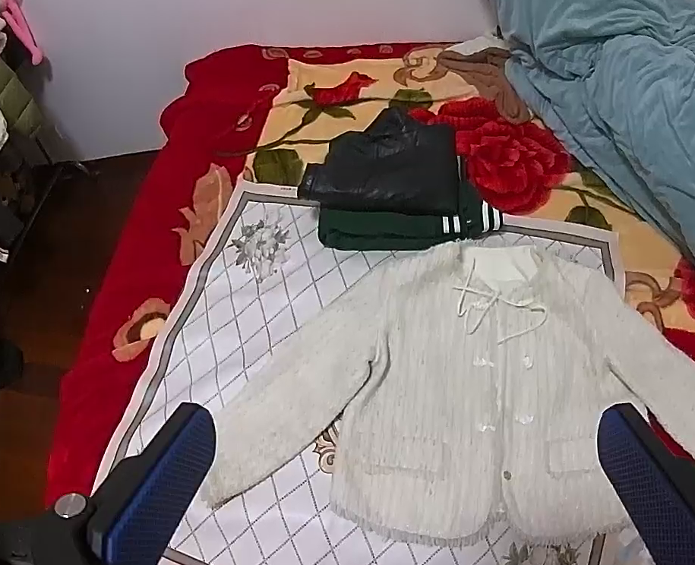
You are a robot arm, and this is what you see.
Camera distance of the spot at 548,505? 61.1 centimeters
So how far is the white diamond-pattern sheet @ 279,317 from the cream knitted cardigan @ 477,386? 39.2 centimeters
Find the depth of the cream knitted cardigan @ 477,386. 75.4 centimeters
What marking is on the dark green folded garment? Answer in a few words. White stripes
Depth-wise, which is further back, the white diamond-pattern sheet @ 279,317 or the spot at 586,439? The white diamond-pattern sheet @ 279,317
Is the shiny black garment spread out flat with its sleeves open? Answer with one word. No
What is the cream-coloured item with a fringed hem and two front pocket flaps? It is a jacket.
